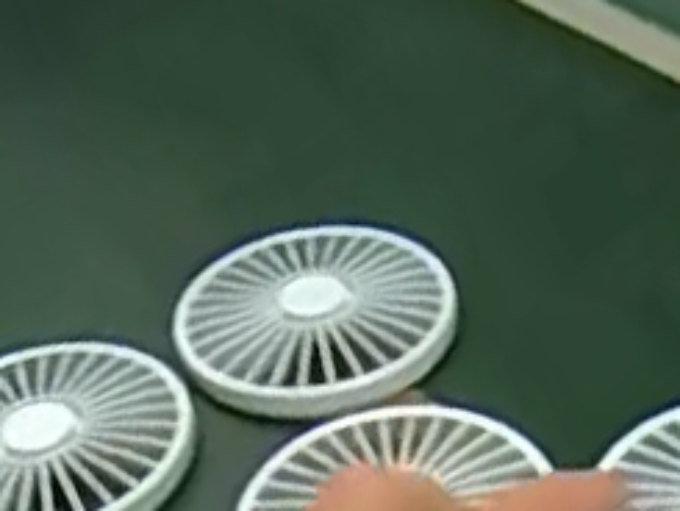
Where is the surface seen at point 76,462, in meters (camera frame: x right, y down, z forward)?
(-0.078, 0.061, 0.494)

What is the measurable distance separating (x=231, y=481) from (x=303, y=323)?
0.075 m

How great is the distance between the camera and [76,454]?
49.3 cm

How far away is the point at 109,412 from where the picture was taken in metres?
0.499

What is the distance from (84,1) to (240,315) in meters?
0.359

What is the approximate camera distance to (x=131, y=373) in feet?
1.669

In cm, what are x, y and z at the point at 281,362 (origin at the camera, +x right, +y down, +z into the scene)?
(-1.8, 3.3, 51.5)

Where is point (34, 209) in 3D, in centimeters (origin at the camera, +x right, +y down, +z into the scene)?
(-17.6, -2.6, 97.8)

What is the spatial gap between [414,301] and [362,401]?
0.147 ft

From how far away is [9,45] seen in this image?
87.9cm

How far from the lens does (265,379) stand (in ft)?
1.685

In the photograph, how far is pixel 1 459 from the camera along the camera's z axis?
0.486 m

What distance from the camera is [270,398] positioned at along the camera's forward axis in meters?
0.501

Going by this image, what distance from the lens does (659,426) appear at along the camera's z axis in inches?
18.24

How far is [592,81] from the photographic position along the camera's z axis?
678 mm
